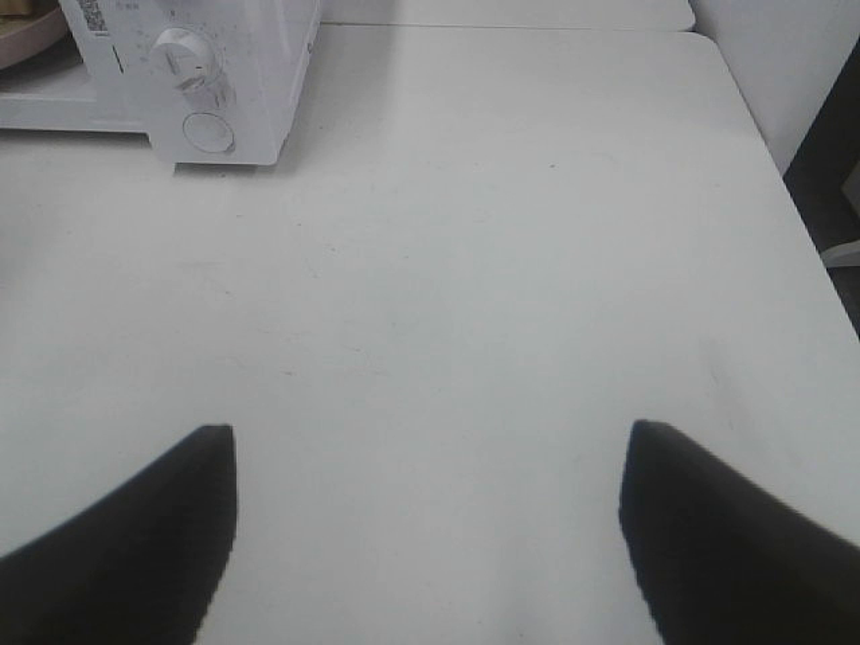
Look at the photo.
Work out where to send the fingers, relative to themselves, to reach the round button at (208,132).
15.4 centimeters left, 0.7 centimeters up, 41.1 centimeters forward
